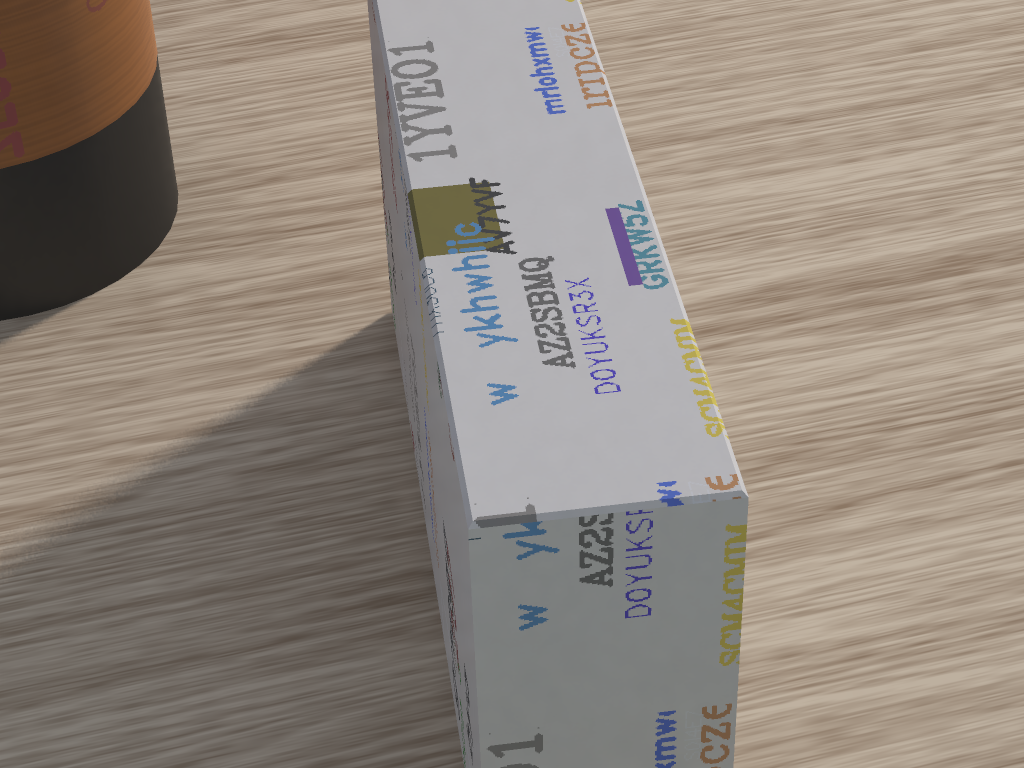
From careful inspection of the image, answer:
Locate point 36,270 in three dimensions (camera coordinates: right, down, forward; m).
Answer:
(-0.108, -0.026, 0.483)

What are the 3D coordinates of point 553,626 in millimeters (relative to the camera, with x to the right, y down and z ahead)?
(6, 35, 309)

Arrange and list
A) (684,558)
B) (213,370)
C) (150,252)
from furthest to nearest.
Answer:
(150,252) > (213,370) > (684,558)

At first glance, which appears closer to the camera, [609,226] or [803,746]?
[609,226]

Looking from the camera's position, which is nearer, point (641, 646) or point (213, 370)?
point (641, 646)

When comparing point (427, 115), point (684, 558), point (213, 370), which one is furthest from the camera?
point (213, 370)

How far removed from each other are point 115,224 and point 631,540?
227 millimetres

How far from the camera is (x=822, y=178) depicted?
0.52 m

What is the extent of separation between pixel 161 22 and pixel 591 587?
13.20 inches

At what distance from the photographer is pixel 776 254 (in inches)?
19.68

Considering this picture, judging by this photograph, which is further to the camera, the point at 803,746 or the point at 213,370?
the point at 213,370

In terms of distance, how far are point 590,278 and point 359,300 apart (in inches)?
6.24

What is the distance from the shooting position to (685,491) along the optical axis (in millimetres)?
299

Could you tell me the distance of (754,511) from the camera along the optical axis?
43.1 centimetres

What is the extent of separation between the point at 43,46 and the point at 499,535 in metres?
0.21

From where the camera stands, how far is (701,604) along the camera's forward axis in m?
0.31

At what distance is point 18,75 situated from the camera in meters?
0.45

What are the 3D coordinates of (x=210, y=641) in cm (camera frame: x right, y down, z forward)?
(-5.8, 4.9, 40.6)

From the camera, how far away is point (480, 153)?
369mm

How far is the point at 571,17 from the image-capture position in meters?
0.41

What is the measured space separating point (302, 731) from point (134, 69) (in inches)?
6.69

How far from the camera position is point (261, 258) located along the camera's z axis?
1.655 feet
